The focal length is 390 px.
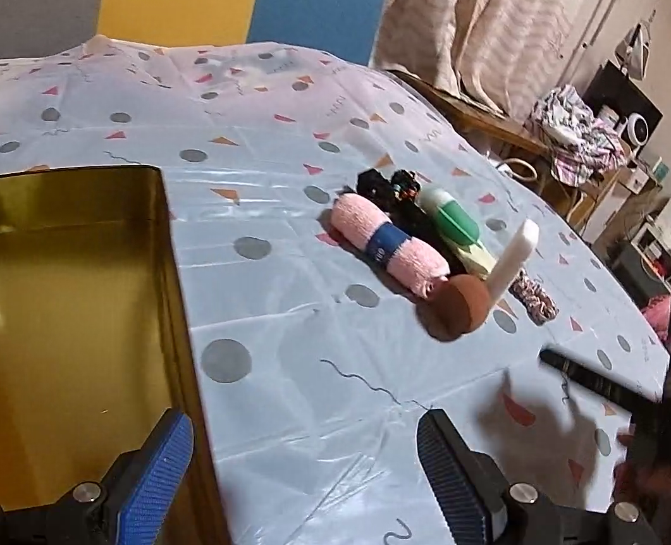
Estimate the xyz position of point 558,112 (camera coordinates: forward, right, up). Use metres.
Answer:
(1.501, 1.049, 0.766)

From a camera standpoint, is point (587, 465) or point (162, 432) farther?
point (587, 465)

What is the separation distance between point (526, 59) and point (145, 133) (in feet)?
4.961

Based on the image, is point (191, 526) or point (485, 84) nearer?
point (191, 526)

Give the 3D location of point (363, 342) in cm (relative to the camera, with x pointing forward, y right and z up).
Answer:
(27.9, 2.1, -5.1)

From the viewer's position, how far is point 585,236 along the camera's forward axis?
2.086m

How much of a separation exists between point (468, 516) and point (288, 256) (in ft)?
0.874

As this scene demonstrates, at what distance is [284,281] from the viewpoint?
0.295 metres

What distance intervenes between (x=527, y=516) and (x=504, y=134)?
4.097 ft

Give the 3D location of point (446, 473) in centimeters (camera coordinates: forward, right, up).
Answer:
(8.7, 2.9, -5.0)

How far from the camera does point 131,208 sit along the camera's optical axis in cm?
27.4

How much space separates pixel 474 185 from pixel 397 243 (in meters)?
0.330

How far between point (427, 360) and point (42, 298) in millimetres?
284

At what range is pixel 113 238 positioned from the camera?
0.264m

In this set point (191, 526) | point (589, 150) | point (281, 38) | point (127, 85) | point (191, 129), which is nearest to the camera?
point (191, 526)

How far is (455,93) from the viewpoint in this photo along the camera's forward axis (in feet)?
3.728

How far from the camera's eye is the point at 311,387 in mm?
234

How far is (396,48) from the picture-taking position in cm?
118.3

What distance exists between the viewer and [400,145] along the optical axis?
59.2 centimetres

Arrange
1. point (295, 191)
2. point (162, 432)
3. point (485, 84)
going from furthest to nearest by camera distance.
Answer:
1. point (485, 84)
2. point (295, 191)
3. point (162, 432)

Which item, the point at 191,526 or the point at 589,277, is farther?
the point at 589,277

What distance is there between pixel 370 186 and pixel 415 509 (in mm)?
316

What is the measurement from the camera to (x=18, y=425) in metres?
0.144
